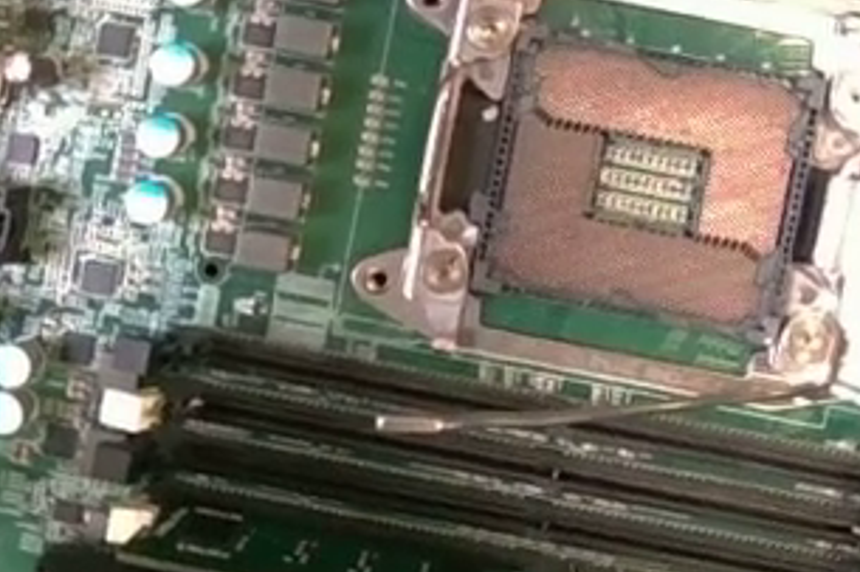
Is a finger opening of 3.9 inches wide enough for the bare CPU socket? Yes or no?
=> Yes.
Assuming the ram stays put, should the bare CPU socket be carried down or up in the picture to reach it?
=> Down.
